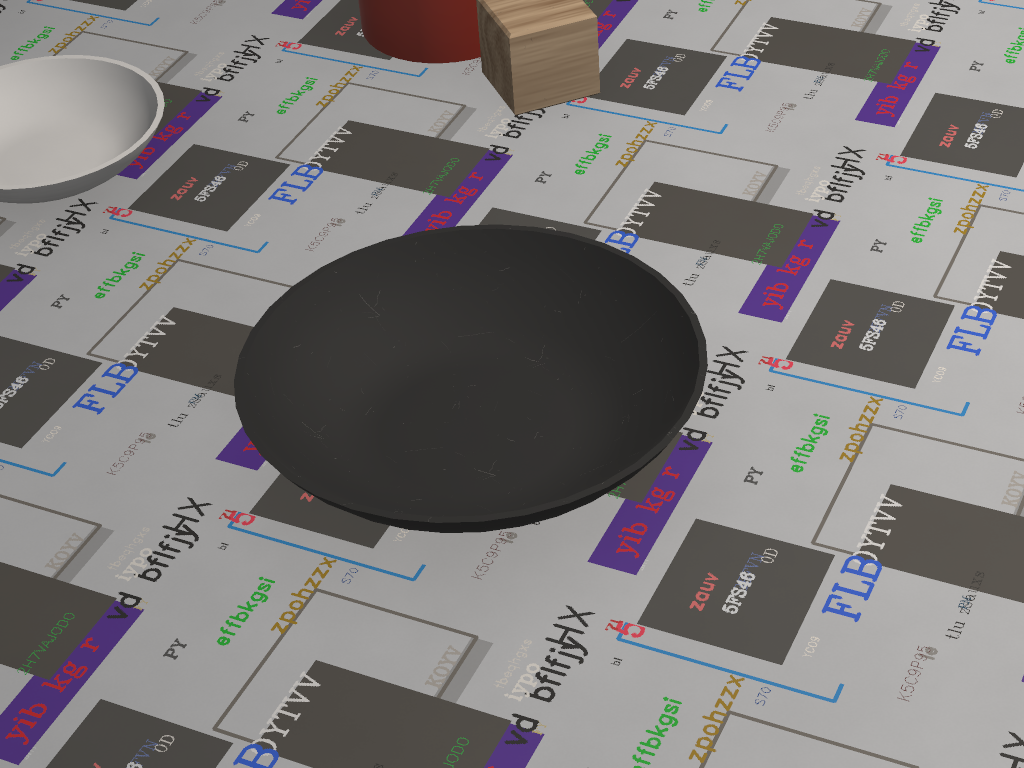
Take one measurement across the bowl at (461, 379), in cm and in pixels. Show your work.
True span ~ 17.2 cm
Edges: (235, 395), (707, 362)
Apparent span = sqrt((707 - 235)**2 + (395 - 362)**2) = 473 px
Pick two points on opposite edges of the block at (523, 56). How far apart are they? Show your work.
True span ~ 5.7 cm
Edges: (481, 58), (598, 53)
Apparent span = sqrt((598 - 481)**2 + (58 - 53)**2) = 117 px
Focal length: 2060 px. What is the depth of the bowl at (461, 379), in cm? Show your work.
Depth = focal length * true span / apparent span = 2060 * 17.2 / 473 = 74.9 cm
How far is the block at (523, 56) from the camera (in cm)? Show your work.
Depth = focal length * true span / apparent span = 2060 * 5.7 / 117 = 100.4 cm
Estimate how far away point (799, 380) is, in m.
0.80
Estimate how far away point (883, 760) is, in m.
0.65
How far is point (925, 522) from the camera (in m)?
0.73
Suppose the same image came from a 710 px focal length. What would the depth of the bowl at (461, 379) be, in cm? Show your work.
Depth = focal length * true span / apparent span = 710 * 17.2 / 473 = 25.8 cm
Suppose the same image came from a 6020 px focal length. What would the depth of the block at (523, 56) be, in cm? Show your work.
Depth = focal length * true span / apparent span = 6020 * 5.7 / 117 = 293.3 cm
